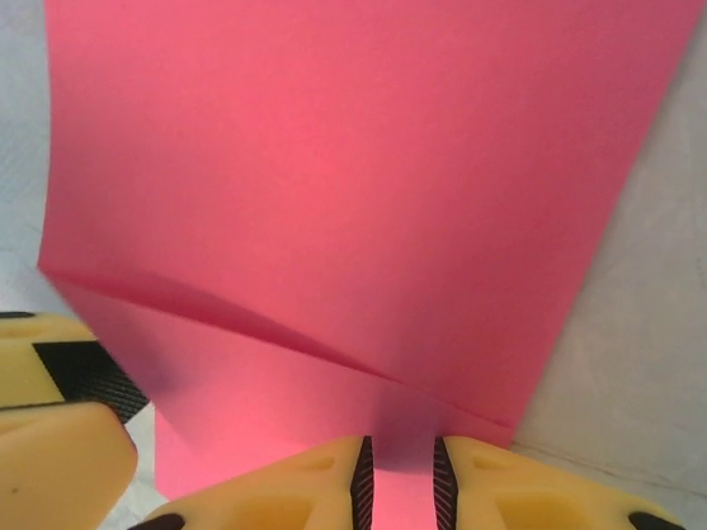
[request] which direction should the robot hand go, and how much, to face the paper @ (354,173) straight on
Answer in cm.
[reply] left: 0.8, then up: 5.1
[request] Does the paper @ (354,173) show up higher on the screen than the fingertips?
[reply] yes
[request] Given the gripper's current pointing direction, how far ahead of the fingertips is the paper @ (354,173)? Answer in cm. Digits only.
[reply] 1.4
